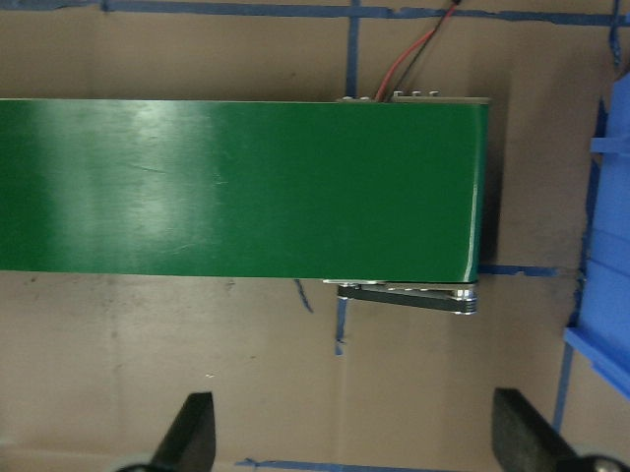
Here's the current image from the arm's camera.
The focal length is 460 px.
[request] hey which is further back, the spot at (164,207) or the spot at (157,293)
[reply] The spot at (157,293)
[request] If I'm looking through this camera, how far away is the spot at (237,222)? Roughly is fine.
[reply] 0.39 m
[request] From where the camera stands, is the spot at (158,247) or the spot at (310,307) closer?
[reply] The spot at (158,247)
[request] What depth does the camera see the spot at (156,335) at? Roughly is fine.
[reply] 0.49 m
